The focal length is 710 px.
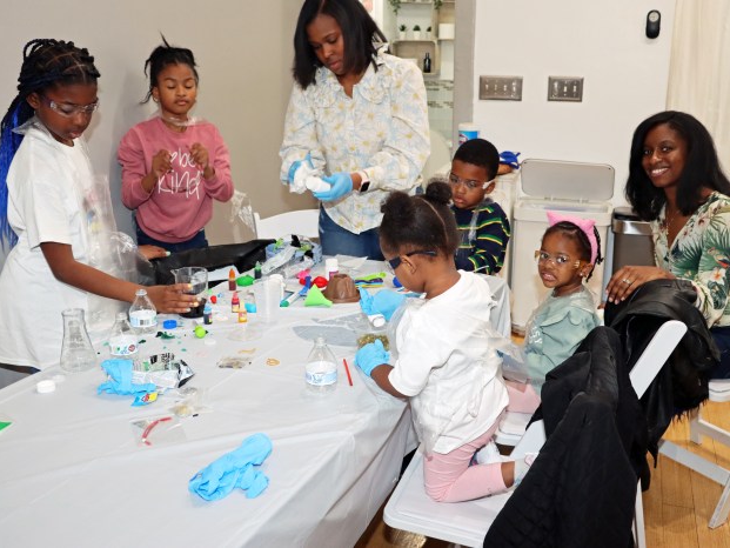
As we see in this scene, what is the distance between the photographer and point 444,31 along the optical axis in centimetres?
558

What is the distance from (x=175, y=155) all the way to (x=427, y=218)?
1.53 metres

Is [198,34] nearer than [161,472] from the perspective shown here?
No

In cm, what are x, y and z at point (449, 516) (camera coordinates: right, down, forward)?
(18, 52, 153)

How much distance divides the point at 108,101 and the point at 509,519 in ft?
7.84

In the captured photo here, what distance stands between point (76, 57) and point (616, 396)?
5.51 feet

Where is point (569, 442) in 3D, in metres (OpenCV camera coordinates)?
(0.34, 0.28, 1.19)

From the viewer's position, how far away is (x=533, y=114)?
3.90 metres

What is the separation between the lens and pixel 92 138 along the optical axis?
2.82 m

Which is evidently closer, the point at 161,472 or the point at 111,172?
the point at 161,472

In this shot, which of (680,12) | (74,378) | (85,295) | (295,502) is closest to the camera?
(295,502)

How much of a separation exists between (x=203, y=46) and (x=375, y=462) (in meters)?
2.48

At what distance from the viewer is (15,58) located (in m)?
2.45

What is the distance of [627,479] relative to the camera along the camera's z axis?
46.2 inches

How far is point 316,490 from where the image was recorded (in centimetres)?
130

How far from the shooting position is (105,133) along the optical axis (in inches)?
114

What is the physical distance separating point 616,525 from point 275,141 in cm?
332

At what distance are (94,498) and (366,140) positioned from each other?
171 centimetres

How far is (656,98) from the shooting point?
370 centimetres

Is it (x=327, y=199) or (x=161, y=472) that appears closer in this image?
(x=161, y=472)

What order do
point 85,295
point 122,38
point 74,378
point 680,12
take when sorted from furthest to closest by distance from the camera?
point 680,12
point 122,38
point 85,295
point 74,378

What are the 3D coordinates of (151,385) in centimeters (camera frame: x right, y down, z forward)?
(-48, 25, 158)

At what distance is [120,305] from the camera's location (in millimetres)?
2165
